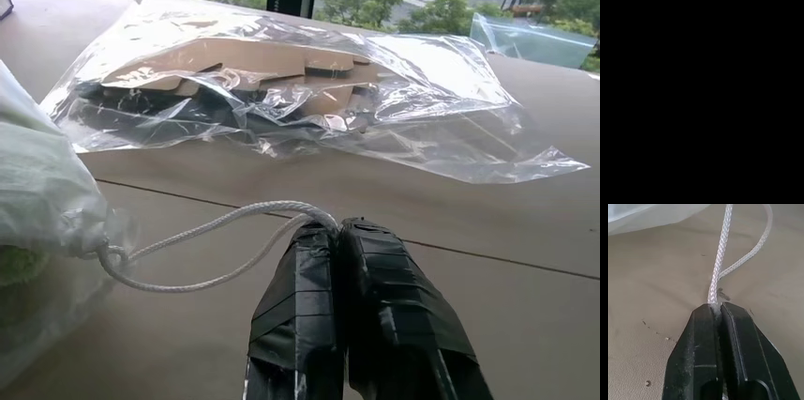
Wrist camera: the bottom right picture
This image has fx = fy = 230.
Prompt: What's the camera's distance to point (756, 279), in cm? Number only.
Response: 11.6

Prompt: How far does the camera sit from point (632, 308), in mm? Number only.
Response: 106

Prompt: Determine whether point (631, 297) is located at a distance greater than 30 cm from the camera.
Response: no

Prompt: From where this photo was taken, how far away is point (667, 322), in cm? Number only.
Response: 10.2

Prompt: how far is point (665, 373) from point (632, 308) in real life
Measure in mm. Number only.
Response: 52

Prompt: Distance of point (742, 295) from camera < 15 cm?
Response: yes

